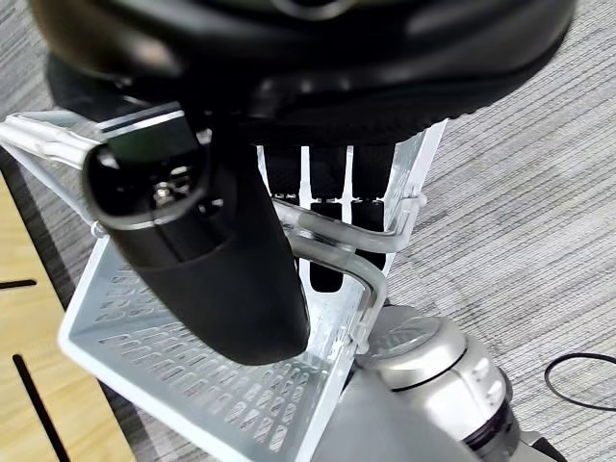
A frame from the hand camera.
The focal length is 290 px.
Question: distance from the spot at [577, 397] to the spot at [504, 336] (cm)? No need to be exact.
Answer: approximately 16cm

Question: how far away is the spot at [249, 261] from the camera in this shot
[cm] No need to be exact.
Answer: approximately 6cm

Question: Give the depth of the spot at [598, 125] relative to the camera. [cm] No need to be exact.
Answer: approximately 51cm

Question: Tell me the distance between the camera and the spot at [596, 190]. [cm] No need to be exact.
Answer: approximately 51cm

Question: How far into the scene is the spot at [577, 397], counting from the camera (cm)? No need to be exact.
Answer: approximately 50cm

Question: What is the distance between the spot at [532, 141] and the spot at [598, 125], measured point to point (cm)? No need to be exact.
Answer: approximately 11cm

